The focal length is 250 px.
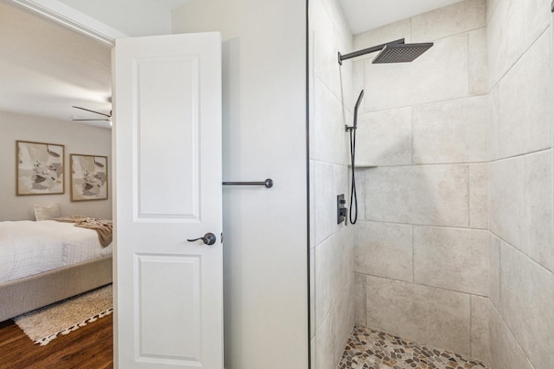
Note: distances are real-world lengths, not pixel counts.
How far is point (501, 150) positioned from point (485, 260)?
732mm

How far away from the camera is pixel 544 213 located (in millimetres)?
940

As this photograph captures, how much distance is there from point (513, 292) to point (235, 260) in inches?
55.4

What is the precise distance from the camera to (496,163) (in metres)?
1.43

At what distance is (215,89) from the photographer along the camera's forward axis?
4.36 ft

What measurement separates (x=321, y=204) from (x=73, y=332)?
2.43 meters

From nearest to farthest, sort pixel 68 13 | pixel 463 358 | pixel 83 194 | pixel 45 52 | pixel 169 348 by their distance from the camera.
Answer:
1. pixel 68 13
2. pixel 169 348
3. pixel 463 358
4. pixel 45 52
5. pixel 83 194

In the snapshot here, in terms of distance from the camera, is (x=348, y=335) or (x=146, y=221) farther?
(x=348, y=335)

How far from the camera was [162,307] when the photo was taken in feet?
4.57

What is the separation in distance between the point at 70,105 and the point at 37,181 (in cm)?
175

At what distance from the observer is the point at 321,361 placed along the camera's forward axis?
131 cm

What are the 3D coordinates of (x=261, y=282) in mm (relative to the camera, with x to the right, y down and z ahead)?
(-85, 540, 1352)

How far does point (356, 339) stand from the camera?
1834mm

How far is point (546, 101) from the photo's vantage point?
917 millimetres

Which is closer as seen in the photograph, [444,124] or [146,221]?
[146,221]

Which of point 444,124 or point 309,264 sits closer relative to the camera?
point 309,264

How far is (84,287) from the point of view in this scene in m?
2.79

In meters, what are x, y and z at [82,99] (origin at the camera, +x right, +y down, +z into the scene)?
(-2.94, -1.29, 3.65)

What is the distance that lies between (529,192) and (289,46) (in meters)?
1.25

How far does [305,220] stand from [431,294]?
1.23 metres

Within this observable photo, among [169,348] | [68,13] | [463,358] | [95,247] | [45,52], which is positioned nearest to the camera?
[68,13]

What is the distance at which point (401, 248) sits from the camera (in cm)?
185

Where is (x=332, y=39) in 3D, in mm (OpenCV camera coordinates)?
(340, -898, 1530)
